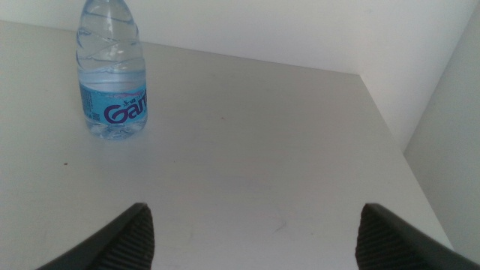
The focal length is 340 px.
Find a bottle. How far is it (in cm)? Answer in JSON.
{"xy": [110, 61], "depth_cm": 31.8}
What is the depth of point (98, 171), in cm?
32.8
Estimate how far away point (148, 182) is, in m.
0.323
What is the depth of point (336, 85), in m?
0.596
